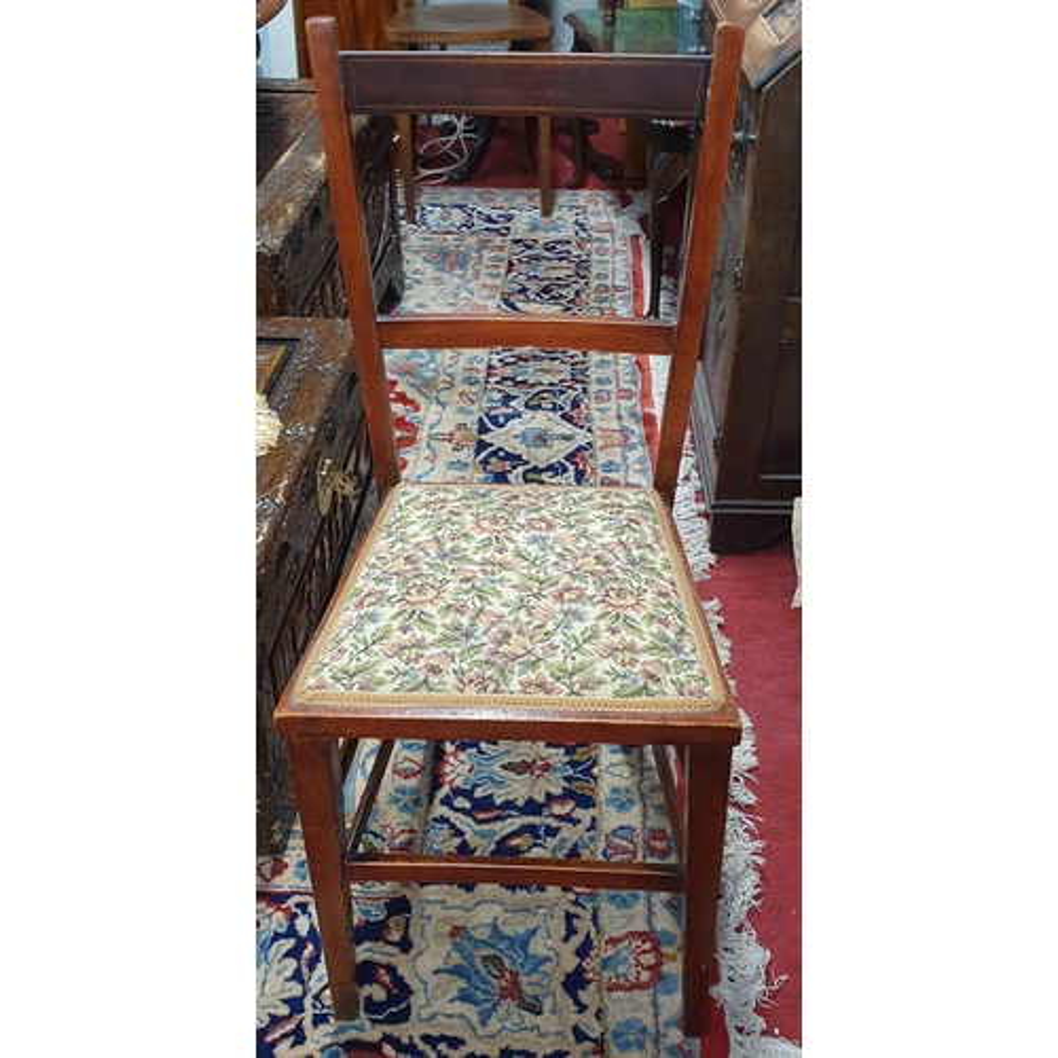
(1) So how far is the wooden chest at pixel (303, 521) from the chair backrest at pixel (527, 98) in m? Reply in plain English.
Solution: The chair backrest at pixel (527, 98) lies at a distance from the wooden chest at pixel (303, 521) of about 0.50 meters.
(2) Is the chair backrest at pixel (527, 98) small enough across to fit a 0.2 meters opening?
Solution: No
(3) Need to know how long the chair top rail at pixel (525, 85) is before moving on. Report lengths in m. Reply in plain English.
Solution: Measured end to end, the chair top rail at pixel (525, 85) is approximately 0.32 meters.
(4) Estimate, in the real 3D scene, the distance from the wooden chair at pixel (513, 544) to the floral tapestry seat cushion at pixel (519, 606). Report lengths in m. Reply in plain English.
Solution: The floral tapestry seat cushion at pixel (519, 606) lies at a distance from the wooden chair at pixel (513, 544) of about 0.09 meters.
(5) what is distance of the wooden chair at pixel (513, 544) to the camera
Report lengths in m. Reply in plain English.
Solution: Seen from the camera, the wooden chair at pixel (513, 544) lies at a depth of 1.45 meters.
